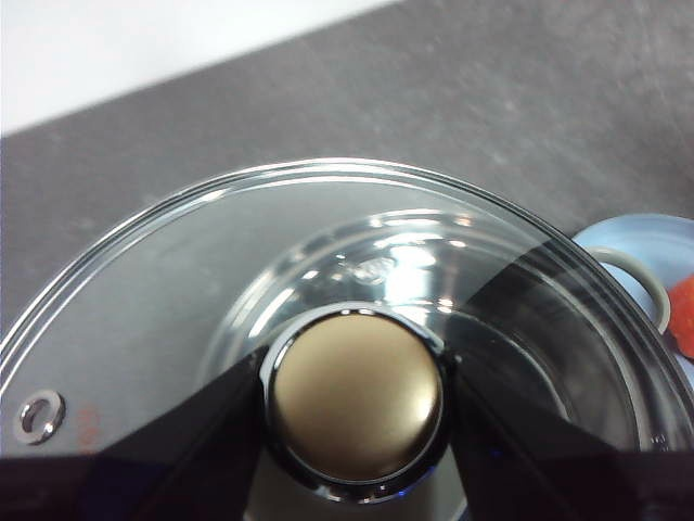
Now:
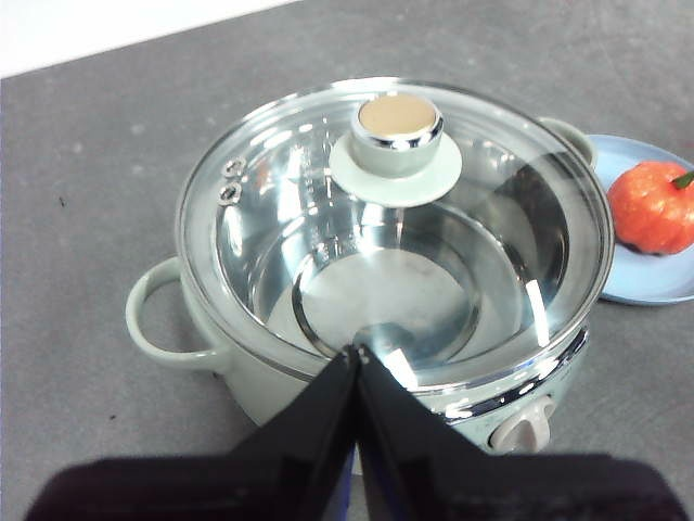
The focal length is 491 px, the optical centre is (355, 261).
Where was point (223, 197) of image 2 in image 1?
hidden
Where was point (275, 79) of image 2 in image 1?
[296, 133]
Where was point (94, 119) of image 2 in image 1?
[106, 187]
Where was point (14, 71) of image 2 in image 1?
[21, 125]
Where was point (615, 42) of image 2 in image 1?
[672, 78]
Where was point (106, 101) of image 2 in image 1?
[118, 163]
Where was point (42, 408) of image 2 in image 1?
out of view
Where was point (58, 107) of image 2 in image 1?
[67, 172]
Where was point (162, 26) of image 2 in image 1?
[173, 67]
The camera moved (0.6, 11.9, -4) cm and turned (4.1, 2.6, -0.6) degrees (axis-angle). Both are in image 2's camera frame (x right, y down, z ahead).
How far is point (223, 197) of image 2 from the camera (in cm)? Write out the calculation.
Match in image 1: hidden, so can't triangulate
Estimated depth ≈ 31.6 cm
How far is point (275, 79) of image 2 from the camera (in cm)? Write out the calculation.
Match in image 1: (296, 133)
Lens distortion: small
Corrected for the turn = (296, 133) rotated by (-4.1, -2.6, 0.6) degrees = (276, 168)
Disparity in y = 168 − 79 = 89 px
Pixels from centre = 168 − 261 = -93 px
Depth = (focal length × move down − pixels from centre × move ahead) / disparity = (491 × 11.9 − (-93) × (-4)) / 89 = (5842.9 − 372) / 89 = 5470.9 / 89 = 61.5 cm
